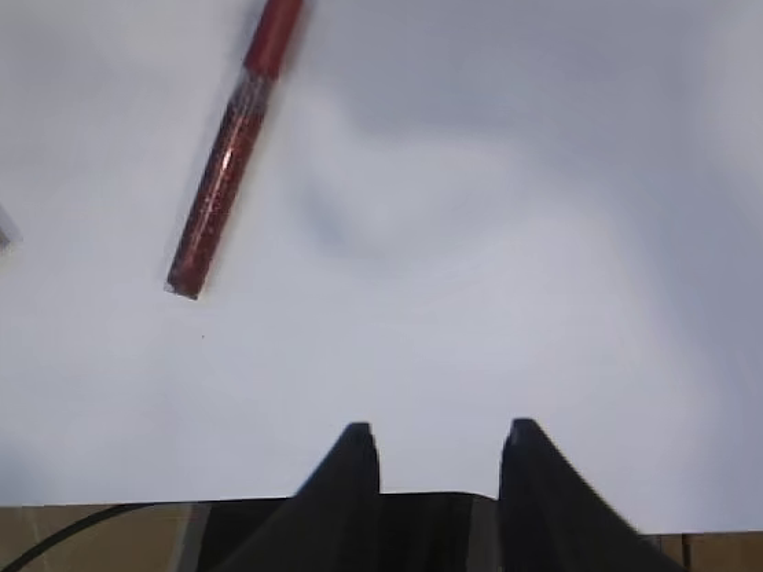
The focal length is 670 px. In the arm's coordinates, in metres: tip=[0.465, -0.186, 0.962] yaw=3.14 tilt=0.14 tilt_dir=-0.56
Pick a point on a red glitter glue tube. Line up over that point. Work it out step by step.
Red glitter glue tube: pixel (245, 110)
Spot straight below the gripper: (475, 222)
Offset right in the picture: about -0.089 m
Offset up in the picture: about 0.043 m
Picture right, in the arm's axes = (cos(yaw), sin(yaw)) = (cos(3.14), sin(3.14)) = (-1.000, 0.002)
Picture up, in the arm's axes = (-sin(yaw), cos(yaw)) = (-0.002, -1.000)
Move = offset right * picture right + offset up * picture up = -0.089 * (-1.000, 0.002) + 0.043 * (-0.002, -1.000) = (0.089, -0.043) m
Goal = tip + move = (0.465, -0.186) + (0.089, -0.043) = (0.554, -0.229) m
Length of the move = sqrt(0.089^2 + (-0.043)^2) = 0.099 m
Lined up to begin with (within 0.02 m)? 0.099 >= 0.02, so no
